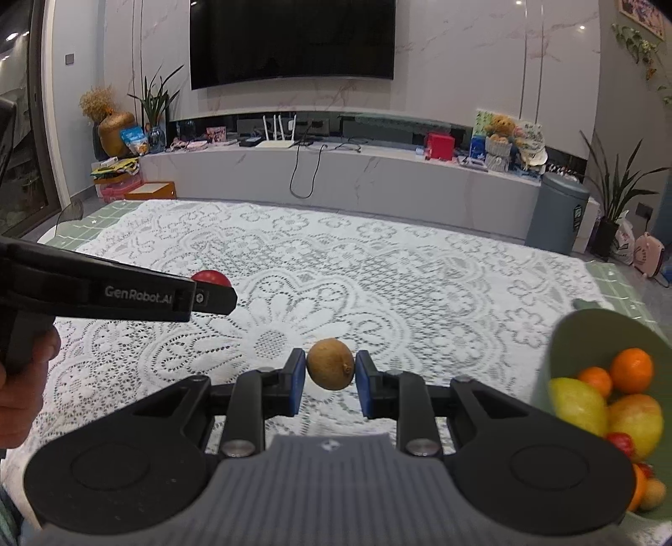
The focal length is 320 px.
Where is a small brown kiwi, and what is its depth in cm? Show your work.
Position in the image: (330, 364)
Opposite edges: (330, 338), (330, 389)
Apparent span = 389 - 338 = 51 px
True span ~ 2.4 cm
Depth = focal length * true span / apparent span = 320 * 2.4 / 51 = 15.1 cm
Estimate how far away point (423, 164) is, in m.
1.38
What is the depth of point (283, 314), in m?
0.32
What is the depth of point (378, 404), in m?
0.10
